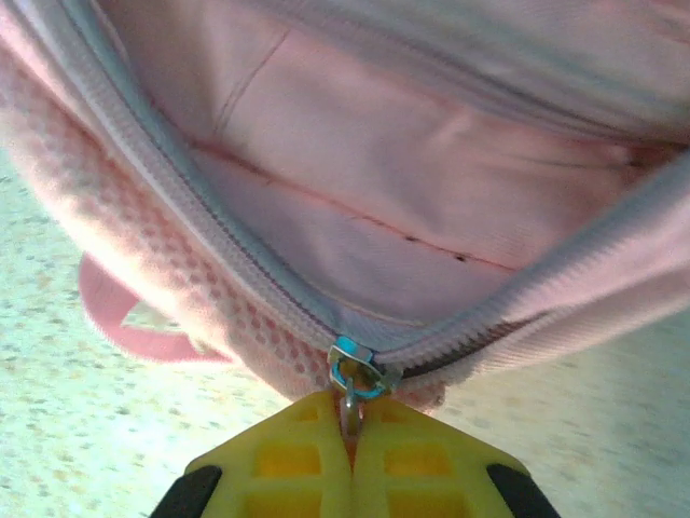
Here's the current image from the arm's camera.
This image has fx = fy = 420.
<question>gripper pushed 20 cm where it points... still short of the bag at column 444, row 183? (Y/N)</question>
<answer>N.</answer>
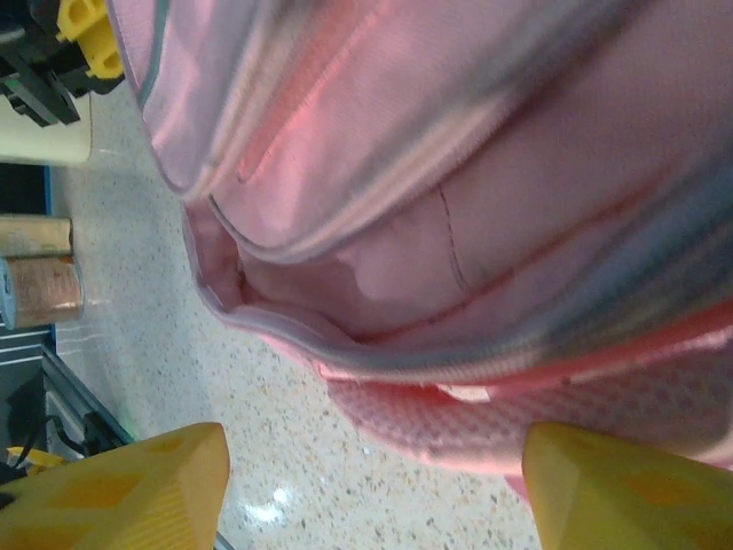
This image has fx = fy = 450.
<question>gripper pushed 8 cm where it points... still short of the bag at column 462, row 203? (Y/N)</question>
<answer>N.</answer>
